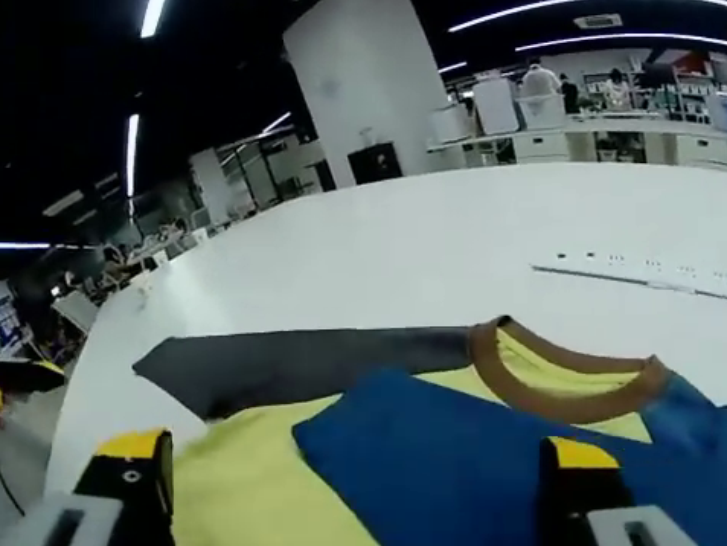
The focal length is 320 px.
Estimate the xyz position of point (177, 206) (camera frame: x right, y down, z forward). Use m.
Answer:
(-3.313, -1.233, 5.000)

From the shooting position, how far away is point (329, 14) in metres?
2.241

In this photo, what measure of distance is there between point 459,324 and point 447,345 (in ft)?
0.108

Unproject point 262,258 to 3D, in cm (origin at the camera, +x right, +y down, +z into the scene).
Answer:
(-22.1, -3.3, 68.5)

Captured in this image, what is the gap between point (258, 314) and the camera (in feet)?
1.313

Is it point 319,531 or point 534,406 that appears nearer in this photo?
point 319,531

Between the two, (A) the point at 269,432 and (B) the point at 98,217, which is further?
(B) the point at 98,217

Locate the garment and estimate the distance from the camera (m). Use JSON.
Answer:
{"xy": [454, 479], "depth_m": 0.127}

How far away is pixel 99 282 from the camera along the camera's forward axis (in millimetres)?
4284

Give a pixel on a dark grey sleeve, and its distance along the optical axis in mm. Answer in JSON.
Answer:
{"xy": [302, 357], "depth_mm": 279}

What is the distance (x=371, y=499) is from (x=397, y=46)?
10.679 feet

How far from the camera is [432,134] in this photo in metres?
2.387

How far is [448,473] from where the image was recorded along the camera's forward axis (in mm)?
132

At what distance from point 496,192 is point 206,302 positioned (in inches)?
23.36

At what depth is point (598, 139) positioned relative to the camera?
3.219 metres

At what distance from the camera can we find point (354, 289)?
385 mm

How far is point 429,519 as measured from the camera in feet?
0.366

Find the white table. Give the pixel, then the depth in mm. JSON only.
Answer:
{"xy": [485, 235], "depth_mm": 414}

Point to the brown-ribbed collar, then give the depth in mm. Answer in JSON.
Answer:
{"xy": [561, 372], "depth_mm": 163}

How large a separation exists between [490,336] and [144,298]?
0.933 m

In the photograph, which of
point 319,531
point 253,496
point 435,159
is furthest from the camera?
point 435,159
